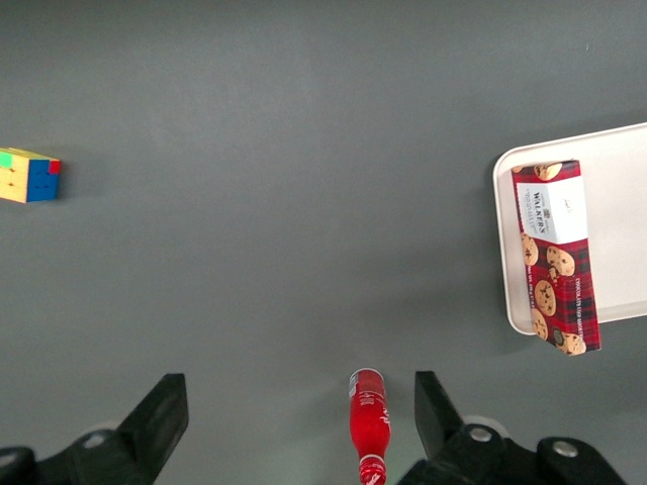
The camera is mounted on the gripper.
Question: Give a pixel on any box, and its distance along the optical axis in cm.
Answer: (552, 256), 47.0 centimeters

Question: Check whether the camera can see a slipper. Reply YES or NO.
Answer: NO

